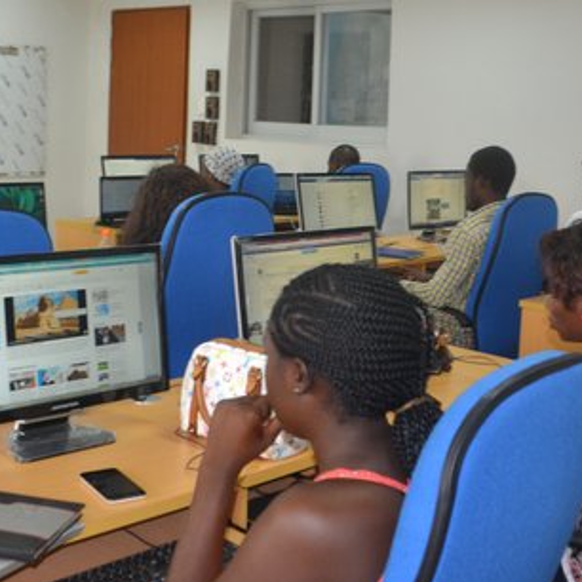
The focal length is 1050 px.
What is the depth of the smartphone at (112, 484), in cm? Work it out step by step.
Edge pixels: (79, 475), (145, 495)
True size parallel to the image plane ≈ 12.3 cm
Size in pixels = √((145 - 79)² + (495 - 475)²) = 69 px
Distance from the camera = focal length × true size / size in pixels = 1050 × 12.3 / 69 = 187.2 cm
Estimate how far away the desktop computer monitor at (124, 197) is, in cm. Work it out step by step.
Edge pixels: (112, 176), (112, 225)
True size parallel to the image plane ≈ 31.1 cm
Size in pixels = 225 - 176 = 49 px
Distance from the camera = focal length × true size / size in pixels = 1050 × 31.1 / 49 = 666.4 cm
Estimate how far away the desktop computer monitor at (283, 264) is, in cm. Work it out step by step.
Edge pixels: (232, 258), (377, 258)
True size parallel to the image plane ≈ 36.6 cm
Size in pixels = 377 - 232 = 145 px
Distance from the camera = focal length × true size / size in pixels = 1050 × 36.6 / 145 = 265.0 cm
